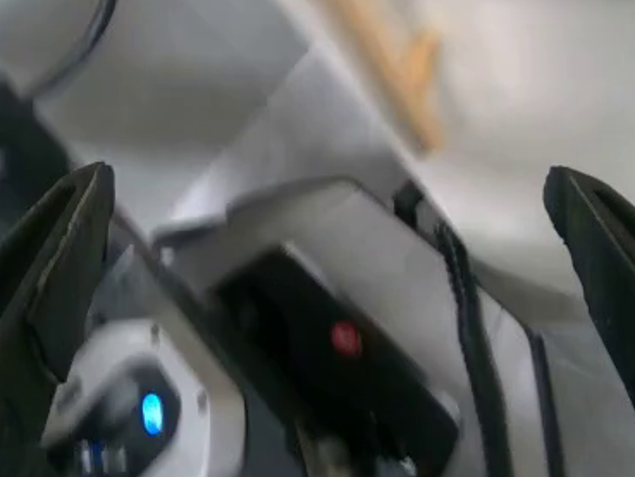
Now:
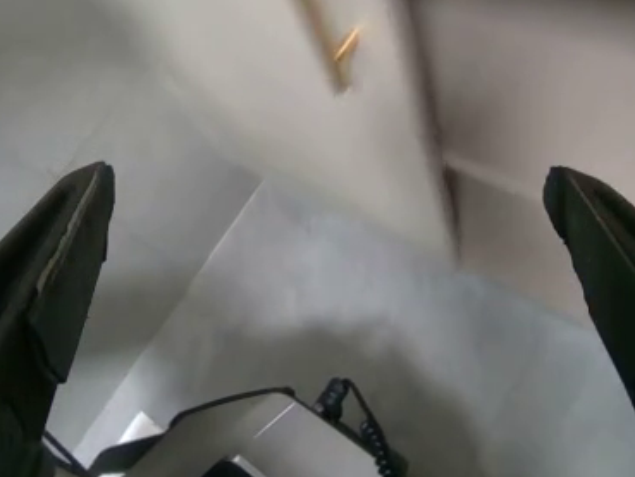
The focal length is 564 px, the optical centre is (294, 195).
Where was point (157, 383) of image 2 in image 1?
[229, 191]
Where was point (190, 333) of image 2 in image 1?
[266, 143]
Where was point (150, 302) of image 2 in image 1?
[226, 101]
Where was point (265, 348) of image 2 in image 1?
[342, 164]
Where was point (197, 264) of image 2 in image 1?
[279, 68]
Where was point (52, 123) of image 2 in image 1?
out of view
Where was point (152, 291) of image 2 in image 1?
[228, 90]
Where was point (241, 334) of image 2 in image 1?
[319, 148]
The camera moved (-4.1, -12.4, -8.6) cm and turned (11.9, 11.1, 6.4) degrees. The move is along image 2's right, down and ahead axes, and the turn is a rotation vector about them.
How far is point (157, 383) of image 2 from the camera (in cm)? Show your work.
Match in image 1: (229, 191)
Lens distortion: small
Corrected for the turn = (229, 191) rotated by (-11.9, -11.1, -6.4) degrees = (118, 326)
Shift in y = 326 − 383 = -57 px
Pixels from centre = 326 − 195 = 131 px
Depth = (focal length × move down − pixels from centre × move ahead) / shift = (564 × (-12.4) − 131 × (-8.6)) / (-57) = (-6993.6 − (-1126.6)) / (-57) = -5867 / (-57) = 102.9 cm
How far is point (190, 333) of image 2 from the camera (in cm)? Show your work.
Match in image 1: (266, 143)
Lens distortion: small
Corrected for the turn = (266, 143) rotated by (-11.9, -11.1, -6.4) degrees = (154, 271)
Shift in y = 271 − 333 = -62 px
Pixels from centre = 271 − 195 = 76 px
Depth = (focal length × move down − pixels from centre × move ahead) / shift = (564 × (-12.4) − 76 × (-8.6)) / (-62) = (-6993.6 − (-653.6)) / (-62) = -6340 / (-62) = 102.3 cm
